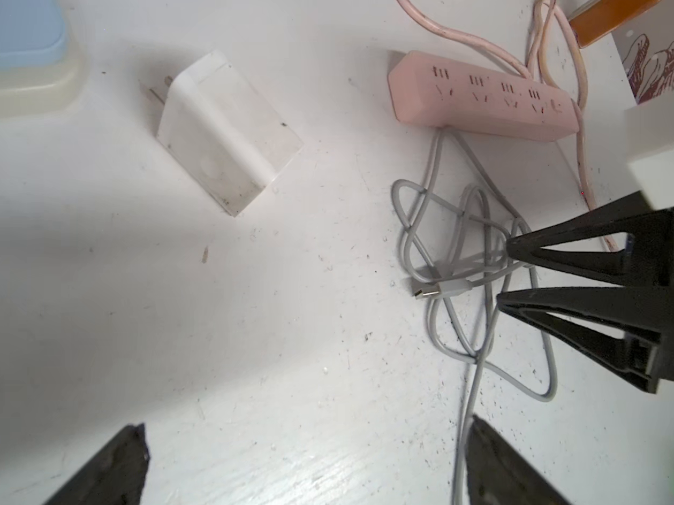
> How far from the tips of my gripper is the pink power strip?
26 centimeters
